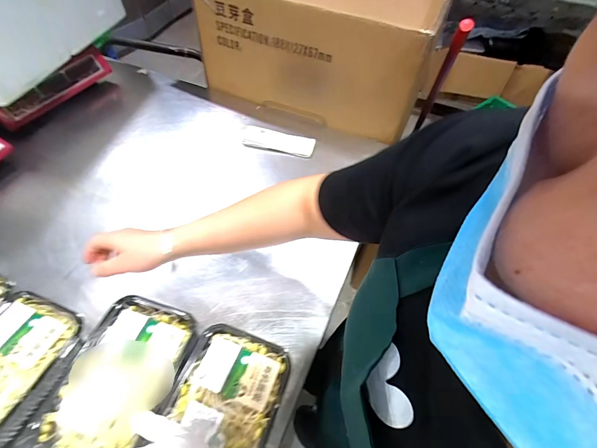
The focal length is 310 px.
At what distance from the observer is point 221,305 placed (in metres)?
0.482

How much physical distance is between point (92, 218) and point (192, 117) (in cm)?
32.9

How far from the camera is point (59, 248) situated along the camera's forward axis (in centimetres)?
54.6

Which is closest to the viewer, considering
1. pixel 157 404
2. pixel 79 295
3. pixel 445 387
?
pixel 445 387

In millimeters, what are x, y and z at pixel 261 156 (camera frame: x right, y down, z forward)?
(-82, -150, 683)

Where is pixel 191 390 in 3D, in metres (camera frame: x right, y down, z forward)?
(-0.124, 0.193, 0.360)

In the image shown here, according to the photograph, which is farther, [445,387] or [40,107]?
[40,107]

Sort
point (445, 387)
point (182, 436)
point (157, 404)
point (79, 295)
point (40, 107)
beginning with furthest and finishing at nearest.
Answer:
point (40, 107) → point (79, 295) → point (157, 404) → point (182, 436) → point (445, 387)

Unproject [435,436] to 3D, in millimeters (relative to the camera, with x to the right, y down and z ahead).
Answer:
(88, 135, 198)

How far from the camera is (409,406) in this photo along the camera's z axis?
21.8 centimetres

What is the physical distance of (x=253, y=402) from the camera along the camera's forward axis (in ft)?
1.154

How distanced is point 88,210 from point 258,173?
33.5 centimetres

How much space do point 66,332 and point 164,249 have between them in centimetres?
17.2

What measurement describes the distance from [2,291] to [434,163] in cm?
55.6

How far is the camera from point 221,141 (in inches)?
27.79

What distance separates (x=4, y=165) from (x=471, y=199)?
834mm

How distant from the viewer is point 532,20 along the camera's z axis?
165.8 centimetres

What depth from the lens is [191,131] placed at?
733 mm

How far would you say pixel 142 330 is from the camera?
38.9 cm

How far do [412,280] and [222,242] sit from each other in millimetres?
237

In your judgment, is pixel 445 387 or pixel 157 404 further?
pixel 157 404

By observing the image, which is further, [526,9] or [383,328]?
[526,9]

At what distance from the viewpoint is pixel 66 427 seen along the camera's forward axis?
0.337 m
